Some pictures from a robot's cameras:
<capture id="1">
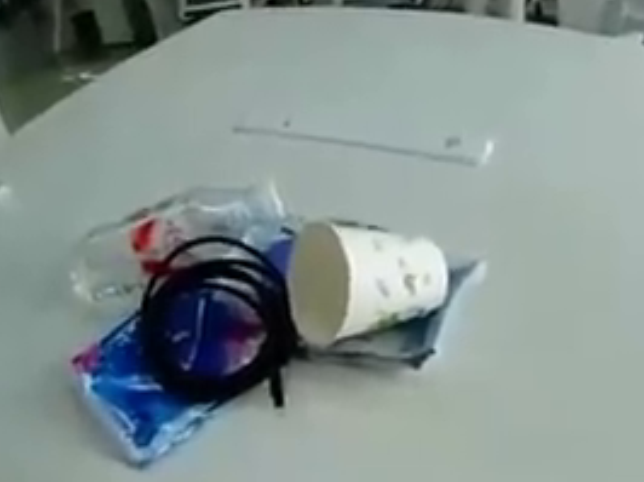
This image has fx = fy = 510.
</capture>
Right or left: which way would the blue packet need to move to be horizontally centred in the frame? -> right
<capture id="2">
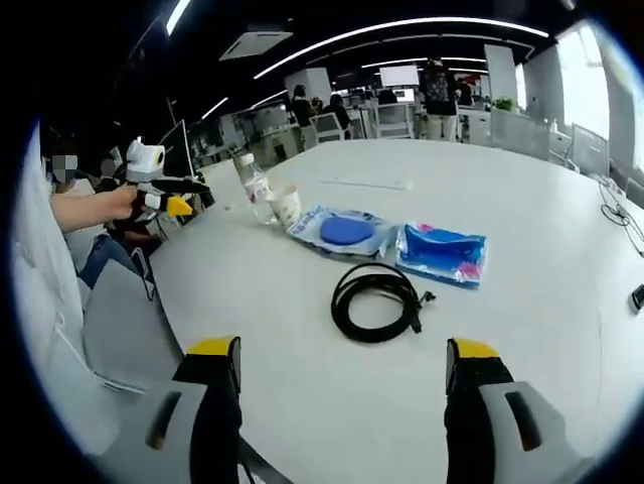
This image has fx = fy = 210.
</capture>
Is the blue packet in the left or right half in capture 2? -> right
